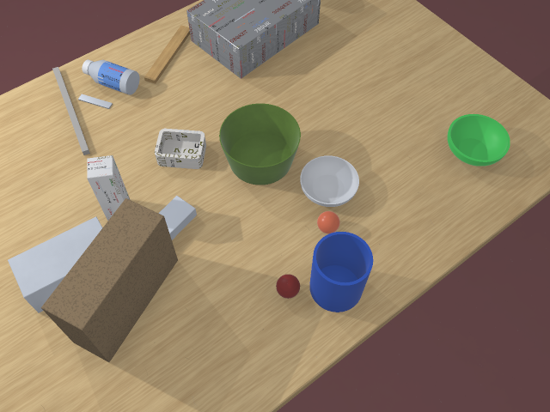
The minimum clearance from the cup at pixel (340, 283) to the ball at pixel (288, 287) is 1.7 cm.
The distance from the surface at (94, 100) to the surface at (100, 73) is 5.7 cm.
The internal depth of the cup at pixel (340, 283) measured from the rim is 10.9 cm.
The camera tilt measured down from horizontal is 58 degrees.
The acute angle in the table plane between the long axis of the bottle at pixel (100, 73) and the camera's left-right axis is 24 degrees.
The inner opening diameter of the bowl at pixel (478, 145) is 10.6 cm.
